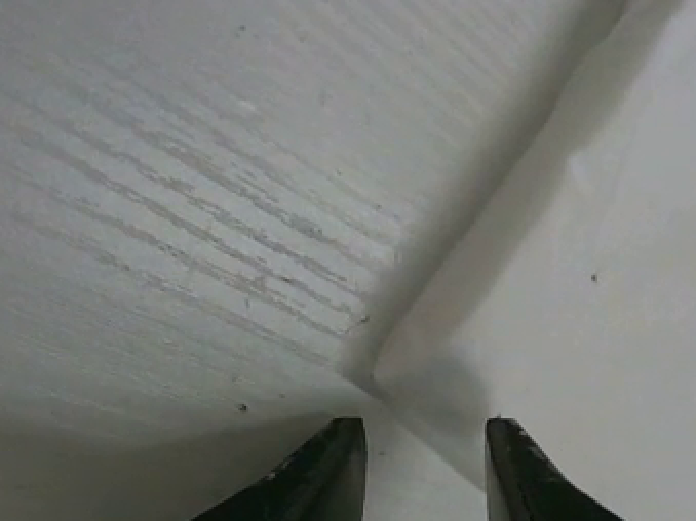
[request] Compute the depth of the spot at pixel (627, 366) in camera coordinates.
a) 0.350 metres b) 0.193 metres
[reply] b
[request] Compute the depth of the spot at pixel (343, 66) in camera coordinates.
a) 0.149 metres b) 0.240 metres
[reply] a
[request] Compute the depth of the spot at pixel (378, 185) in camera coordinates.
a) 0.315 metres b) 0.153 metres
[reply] b
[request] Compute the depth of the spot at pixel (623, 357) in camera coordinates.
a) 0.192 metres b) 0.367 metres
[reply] a
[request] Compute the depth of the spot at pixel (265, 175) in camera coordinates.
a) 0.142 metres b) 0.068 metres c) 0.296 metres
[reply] a
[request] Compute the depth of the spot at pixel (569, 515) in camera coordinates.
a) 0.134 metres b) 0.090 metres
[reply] b
